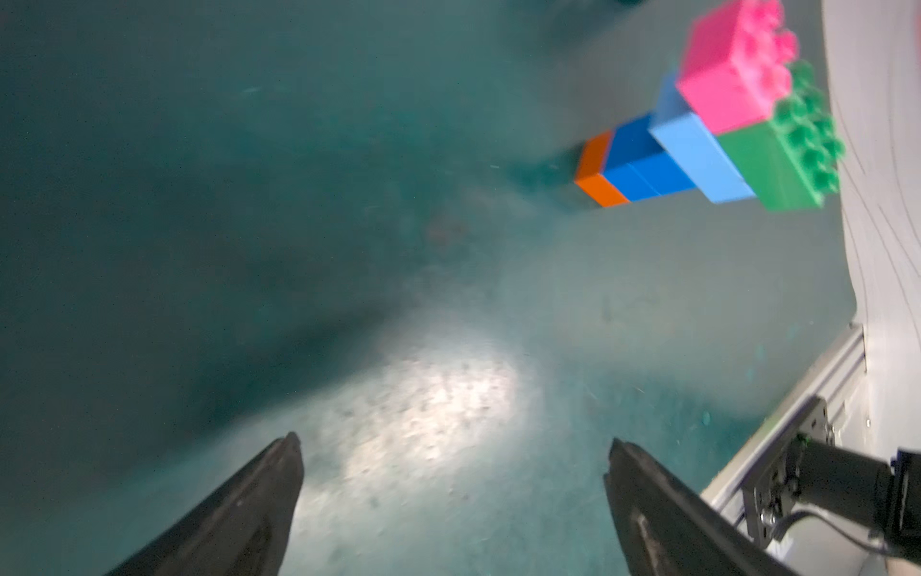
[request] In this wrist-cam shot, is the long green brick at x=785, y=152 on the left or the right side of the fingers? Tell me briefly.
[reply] My answer: right.
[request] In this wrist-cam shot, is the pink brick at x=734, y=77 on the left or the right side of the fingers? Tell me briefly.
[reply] My answer: right.
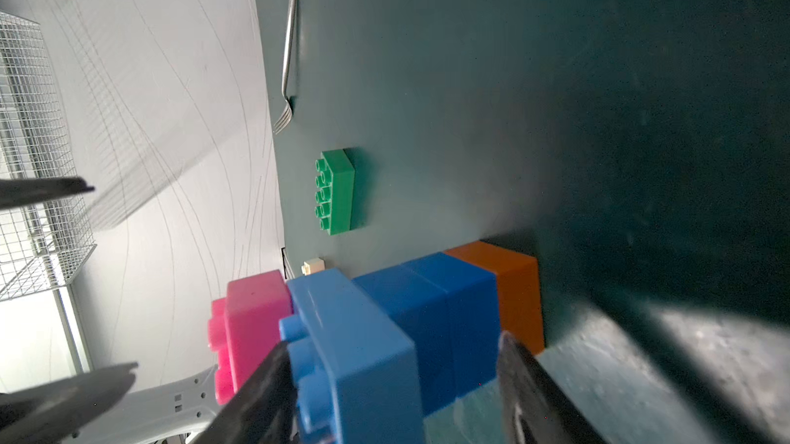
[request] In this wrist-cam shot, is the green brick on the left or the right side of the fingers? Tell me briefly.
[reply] My answer: left.
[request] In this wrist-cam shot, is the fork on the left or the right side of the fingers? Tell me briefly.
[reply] My answer: left.
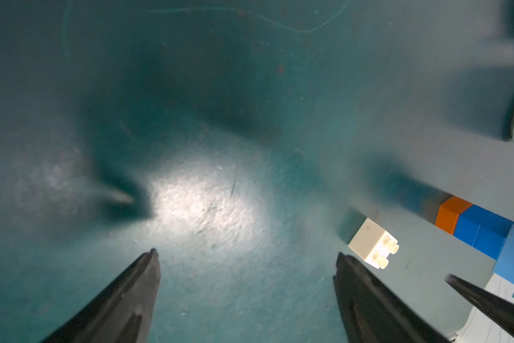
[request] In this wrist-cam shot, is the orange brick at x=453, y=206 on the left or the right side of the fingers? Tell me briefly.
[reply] My answer: right.
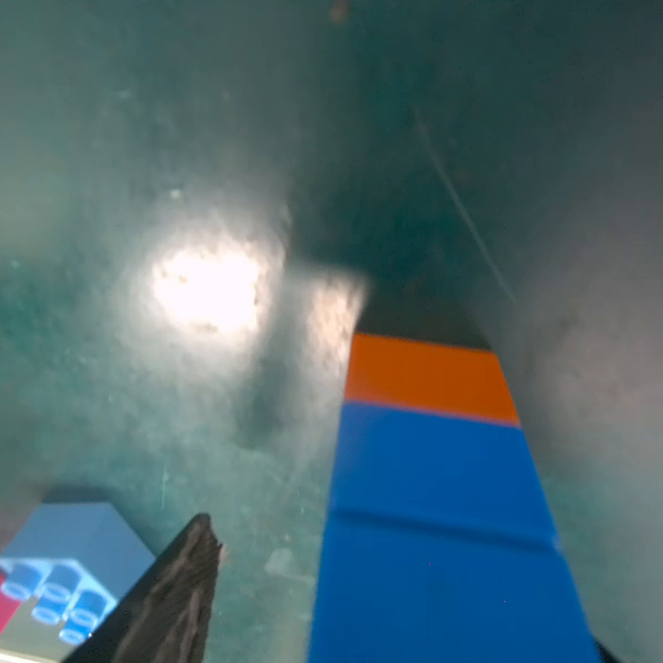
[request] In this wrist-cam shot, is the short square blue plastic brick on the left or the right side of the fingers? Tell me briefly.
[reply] My answer: left.
